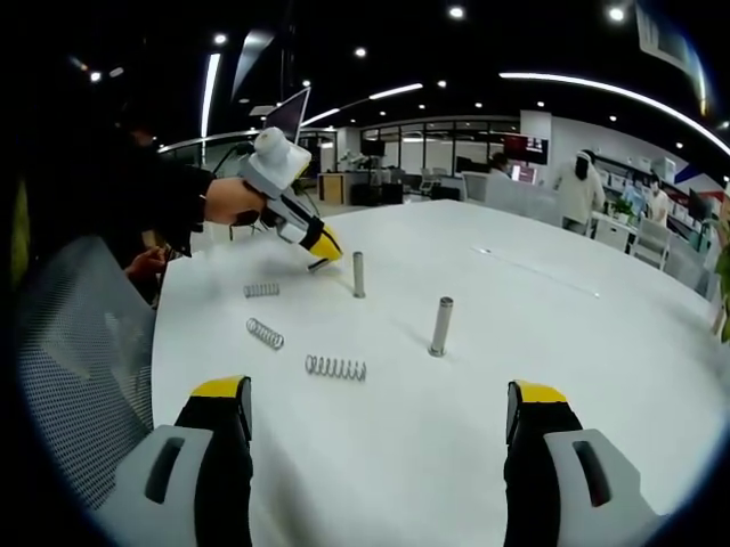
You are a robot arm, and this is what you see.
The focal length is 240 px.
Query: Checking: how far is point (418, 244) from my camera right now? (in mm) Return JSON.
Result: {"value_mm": 496}
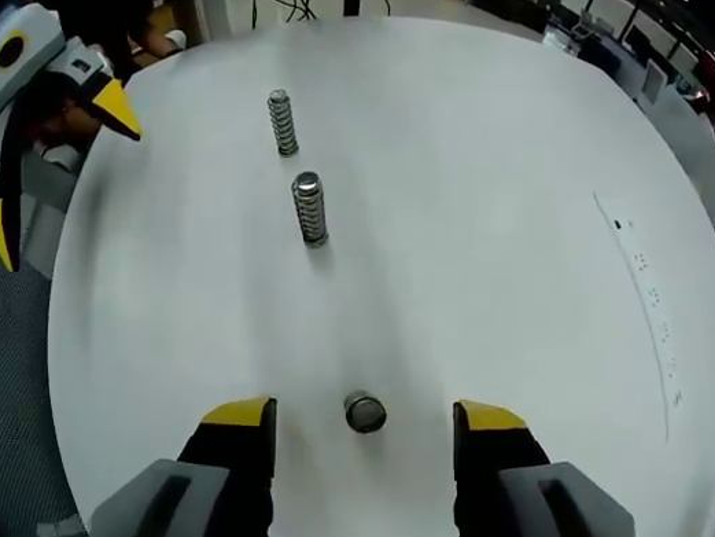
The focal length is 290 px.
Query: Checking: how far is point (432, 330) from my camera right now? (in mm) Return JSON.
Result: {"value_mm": 169}
